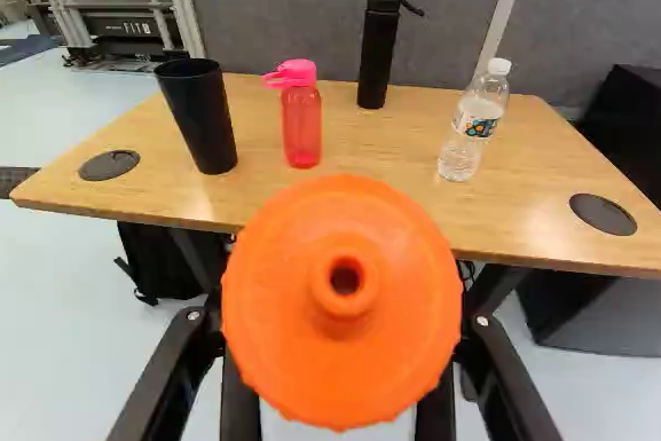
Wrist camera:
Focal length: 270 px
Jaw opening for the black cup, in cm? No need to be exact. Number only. 8
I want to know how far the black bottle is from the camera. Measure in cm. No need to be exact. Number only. 59
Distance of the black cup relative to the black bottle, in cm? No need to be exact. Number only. 40
